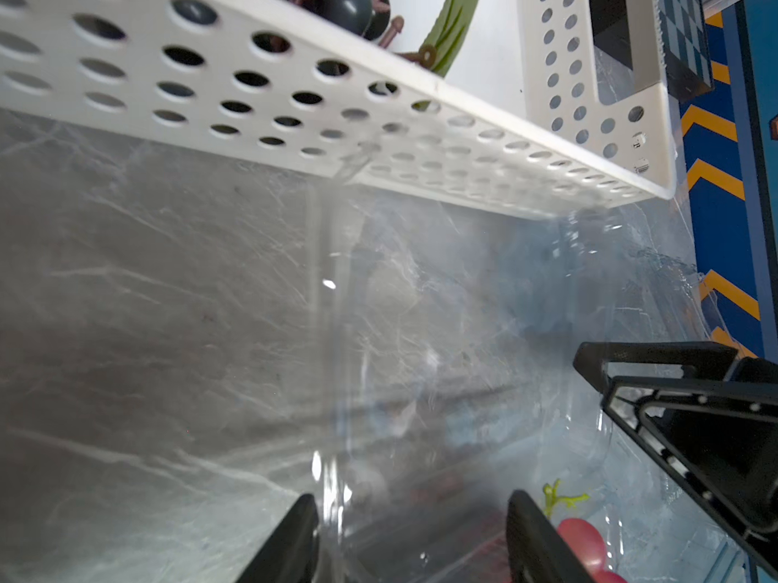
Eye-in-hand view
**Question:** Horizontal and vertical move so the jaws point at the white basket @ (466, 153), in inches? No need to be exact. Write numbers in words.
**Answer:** Right by one inch; up by three inches.

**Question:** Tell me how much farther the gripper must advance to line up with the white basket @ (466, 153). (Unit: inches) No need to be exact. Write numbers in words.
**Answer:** Three inches.

